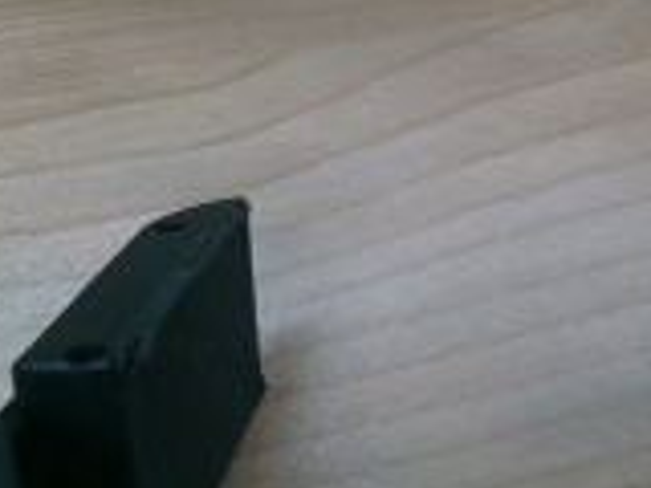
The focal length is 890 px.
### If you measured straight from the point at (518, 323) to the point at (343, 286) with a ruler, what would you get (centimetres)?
about 2.3 centimetres

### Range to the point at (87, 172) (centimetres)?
about 12.6 centimetres

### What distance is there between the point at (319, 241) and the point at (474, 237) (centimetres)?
about 2.0 centimetres

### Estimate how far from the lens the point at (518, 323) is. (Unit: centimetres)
about 10.9 centimetres

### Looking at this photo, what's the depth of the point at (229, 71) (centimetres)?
about 13.2 centimetres

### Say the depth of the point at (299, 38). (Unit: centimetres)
about 13.4 centimetres

